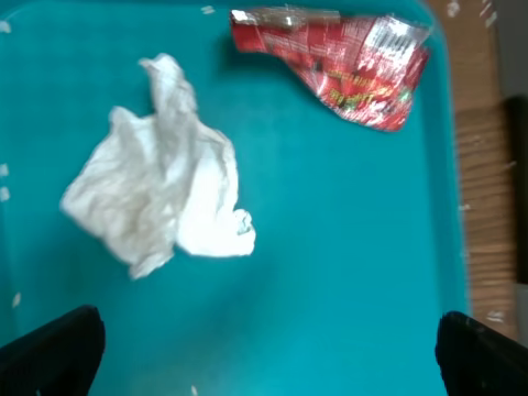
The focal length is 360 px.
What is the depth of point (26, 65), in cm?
19.4
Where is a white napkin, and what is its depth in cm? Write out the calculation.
Location: (152, 194)
Opposite edges: (88, 230), (225, 136)
Apparent size = sqrt((225 - 88)**2 + (230 - 136)**2) = 166 px
Physical size ~ 9.2 cm
Depth = focal length * physical size / apparent size = 360 * 9.2 / 166 = 20.0 cm
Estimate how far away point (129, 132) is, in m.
0.196
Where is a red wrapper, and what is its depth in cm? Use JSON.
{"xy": [356, 56], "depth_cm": 22.3}
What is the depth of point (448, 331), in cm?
9.1
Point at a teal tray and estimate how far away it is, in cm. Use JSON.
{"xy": [300, 319], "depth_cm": 23.9}
